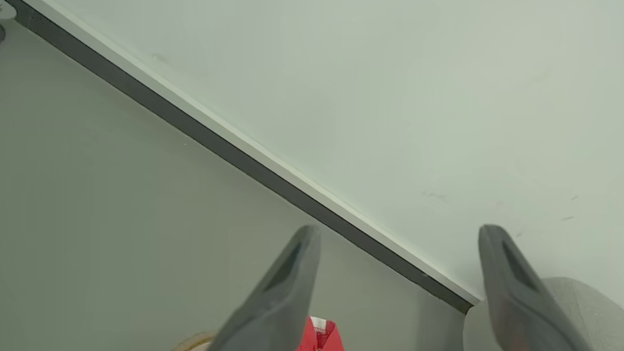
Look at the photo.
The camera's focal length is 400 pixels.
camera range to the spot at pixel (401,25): 57.7 cm
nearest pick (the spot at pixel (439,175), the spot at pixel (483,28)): the spot at pixel (483,28)
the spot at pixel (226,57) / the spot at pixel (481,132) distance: 41.7 cm
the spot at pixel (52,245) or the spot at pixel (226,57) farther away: the spot at pixel (226,57)
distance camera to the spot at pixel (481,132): 63.0 cm
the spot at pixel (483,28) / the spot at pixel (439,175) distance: 25.1 cm
